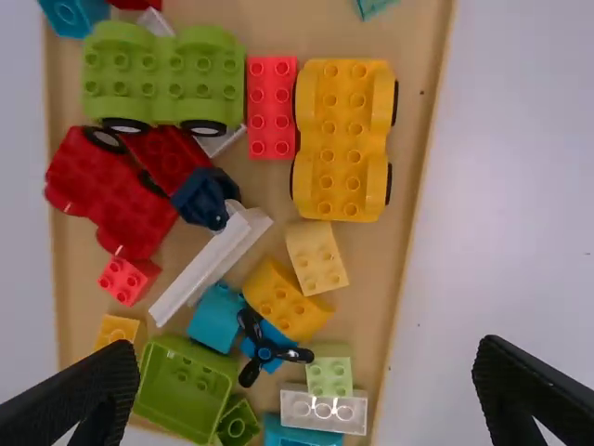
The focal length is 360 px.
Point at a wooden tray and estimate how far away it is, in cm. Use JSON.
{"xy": [380, 269], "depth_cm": 25.3}
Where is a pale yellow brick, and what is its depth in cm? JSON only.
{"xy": [316, 258], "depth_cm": 23.8}
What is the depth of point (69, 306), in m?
0.307
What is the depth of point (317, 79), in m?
0.211
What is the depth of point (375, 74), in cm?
20.5
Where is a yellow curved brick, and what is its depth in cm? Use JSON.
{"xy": [284, 302], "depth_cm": 24.6}
